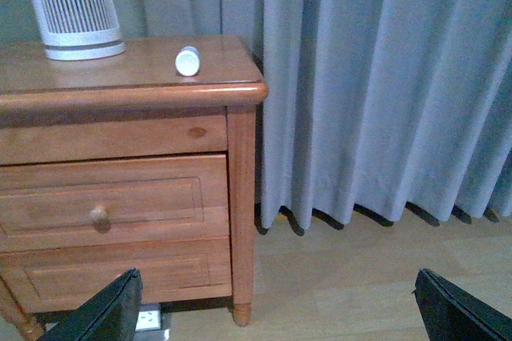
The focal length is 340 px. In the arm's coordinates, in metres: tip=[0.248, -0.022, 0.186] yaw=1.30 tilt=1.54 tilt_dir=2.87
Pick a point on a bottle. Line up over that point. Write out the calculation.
Bottle: at (187, 61)
Spot straight below the gripper: below the picture
Gap right in the picture: about -0.087 m
Gap up in the picture: about 0.391 m
Picture right, in the arm's axes = (cos(yaw), sin(yaw)) = (cos(1.30), sin(1.30)) = (0.267, 0.964)
Picture up, in the arm's axes = (-sin(yaw), cos(yaw)) = (-0.964, 0.267)
Move = gap right * picture right + gap up * picture up = -0.087 * (0.267, 0.964) + 0.391 * (-0.964, 0.267) = (-0.400, 0.021) m
Goal = tip + move = (0.248, -0.022) + (-0.400, 0.021) = (-0.152, -0.001) m
Distance to move = sqrt((-0.400)^2 + 0.021^2) = 0.401 m
Lined up before the move (within 0.02 m)? 0.401 >= 0.02, so no
